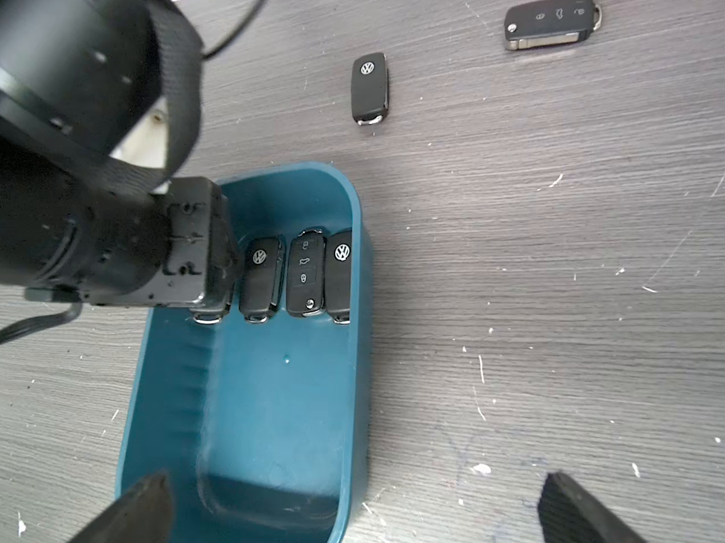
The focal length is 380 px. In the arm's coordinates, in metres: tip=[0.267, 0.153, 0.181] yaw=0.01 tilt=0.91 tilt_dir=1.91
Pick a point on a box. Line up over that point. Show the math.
Box: at (275, 407)
Spot straight below the gripper: (473, 457)
Gap right in the image ~ -0.147 m
Gap up in the image ~ 0.030 m
Image right, in the arm's axes = (cos(yaw), sin(yaw)) = (cos(0.01), sin(0.01)) = (1.000, 0.010)
Image up, in the arm's axes = (-sin(yaw), cos(yaw)) = (-0.010, 1.000)
Move = gap right * image right + gap up * image up = -0.147 * (1.000, 0.010) + 0.030 * (-0.010, 1.000) = (-0.147, 0.029) m
Goal = tip + move = (0.267, 0.153) + (-0.147, 0.029) = (0.120, 0.182) m
Distance to move = sqrt((-0.147)**2 + 0.029**2) = 0.150 m
Lined up to begin with (within 0.02 m)? 0.150 >= 0.02, so no
